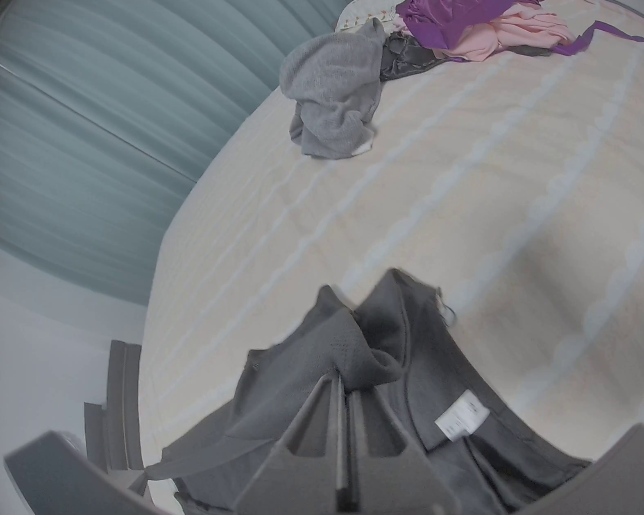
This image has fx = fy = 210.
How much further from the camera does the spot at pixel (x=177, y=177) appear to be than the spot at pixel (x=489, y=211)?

Approx. 114.7 centimetres.

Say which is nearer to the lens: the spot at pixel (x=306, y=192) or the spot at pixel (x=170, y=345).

The spot at pixel (x=306, y=192).

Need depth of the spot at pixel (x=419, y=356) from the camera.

Approx. 12.0 centimetres.

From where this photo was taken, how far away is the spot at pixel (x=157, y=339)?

Approx. 57.6 centimetres.

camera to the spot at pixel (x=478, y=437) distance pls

Approx. 7.9 centimetres.

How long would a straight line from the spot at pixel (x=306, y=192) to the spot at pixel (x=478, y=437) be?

Approx. 30.6 centimetres.

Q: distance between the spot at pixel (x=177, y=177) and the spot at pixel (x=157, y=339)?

Approx. 117.0 centimetres.

